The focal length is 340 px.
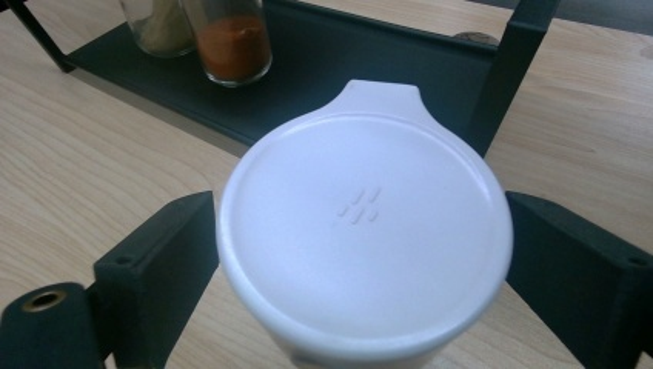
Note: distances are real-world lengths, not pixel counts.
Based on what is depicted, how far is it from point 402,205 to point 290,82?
0.29m

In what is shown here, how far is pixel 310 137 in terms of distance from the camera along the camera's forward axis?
100mm

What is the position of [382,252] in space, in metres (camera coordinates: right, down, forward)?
(0.014, 0.017, 0.083)

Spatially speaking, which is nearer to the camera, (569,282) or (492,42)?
(569,282)

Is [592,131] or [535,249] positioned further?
[592,131]

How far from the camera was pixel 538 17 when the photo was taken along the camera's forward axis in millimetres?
160

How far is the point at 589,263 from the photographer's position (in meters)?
0.07

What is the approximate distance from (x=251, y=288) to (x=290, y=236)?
0.02 m

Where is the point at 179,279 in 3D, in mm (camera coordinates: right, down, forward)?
(-33, 21, 75)

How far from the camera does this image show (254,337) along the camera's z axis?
203 mm

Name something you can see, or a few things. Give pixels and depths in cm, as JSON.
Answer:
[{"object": "jar", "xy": [362, 231], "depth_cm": 8.1}]

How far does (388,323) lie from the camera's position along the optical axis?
0.266ft

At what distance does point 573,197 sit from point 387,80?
19.2 centimetres

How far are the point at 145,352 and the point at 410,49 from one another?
0.37 meters

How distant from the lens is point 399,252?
7.9 cm

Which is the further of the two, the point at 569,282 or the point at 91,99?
the point at 91,99

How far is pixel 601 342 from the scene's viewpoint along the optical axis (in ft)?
0.23

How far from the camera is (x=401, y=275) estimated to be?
90 mm
